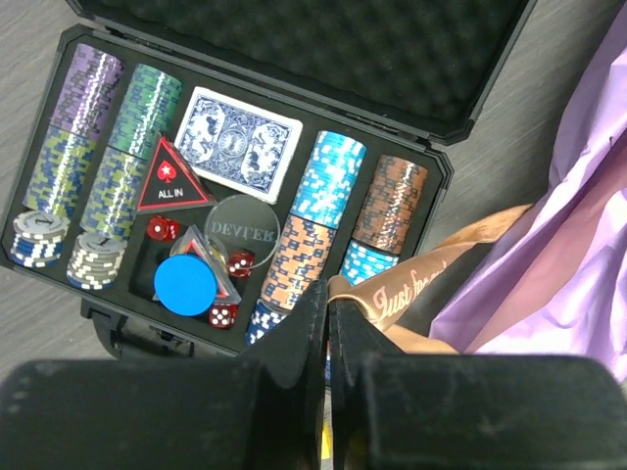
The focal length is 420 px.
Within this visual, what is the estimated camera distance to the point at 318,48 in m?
0.32

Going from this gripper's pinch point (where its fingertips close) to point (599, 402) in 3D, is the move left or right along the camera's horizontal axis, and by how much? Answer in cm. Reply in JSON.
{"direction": "right", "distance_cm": 1.8}

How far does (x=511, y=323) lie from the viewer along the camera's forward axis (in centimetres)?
30.9

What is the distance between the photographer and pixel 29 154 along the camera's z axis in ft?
1.14

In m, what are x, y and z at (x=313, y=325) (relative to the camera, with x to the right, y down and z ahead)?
(0.000, 0.021, 0.100)

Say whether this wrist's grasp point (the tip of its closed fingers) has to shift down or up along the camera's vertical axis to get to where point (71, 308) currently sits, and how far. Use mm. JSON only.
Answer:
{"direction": "down", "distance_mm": 51}

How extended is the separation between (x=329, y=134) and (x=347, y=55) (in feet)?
0.20

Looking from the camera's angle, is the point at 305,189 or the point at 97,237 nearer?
the point at 305,189

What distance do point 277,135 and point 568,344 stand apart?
11.19 inches

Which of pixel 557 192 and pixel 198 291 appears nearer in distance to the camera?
pixel 557 192

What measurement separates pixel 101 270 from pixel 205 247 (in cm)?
8.6

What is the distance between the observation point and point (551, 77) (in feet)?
1.18

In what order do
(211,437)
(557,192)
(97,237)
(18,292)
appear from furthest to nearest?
(18,292) > (97,237) > (557,192) > (211,437)

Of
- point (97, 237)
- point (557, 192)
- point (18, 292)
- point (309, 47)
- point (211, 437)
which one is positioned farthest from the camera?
point (18, 292)

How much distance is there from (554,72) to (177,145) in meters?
0.33

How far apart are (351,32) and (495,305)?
235mm

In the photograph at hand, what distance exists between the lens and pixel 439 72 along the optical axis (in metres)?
0.30

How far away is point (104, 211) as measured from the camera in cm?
33.5

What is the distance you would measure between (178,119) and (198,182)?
54mm

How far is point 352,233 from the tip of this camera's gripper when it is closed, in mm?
180

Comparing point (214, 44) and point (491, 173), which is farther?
point (491, 173)

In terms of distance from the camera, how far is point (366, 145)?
12.84 inches

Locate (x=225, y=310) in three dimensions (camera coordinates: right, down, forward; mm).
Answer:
(-68, 59, 335)

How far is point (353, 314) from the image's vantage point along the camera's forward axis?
108mm

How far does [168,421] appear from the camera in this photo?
3.2 cm

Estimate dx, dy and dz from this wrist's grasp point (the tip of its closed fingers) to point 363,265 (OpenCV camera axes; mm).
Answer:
(34, 4, 164)

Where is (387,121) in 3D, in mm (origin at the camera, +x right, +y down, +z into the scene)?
(57, -86, 320)
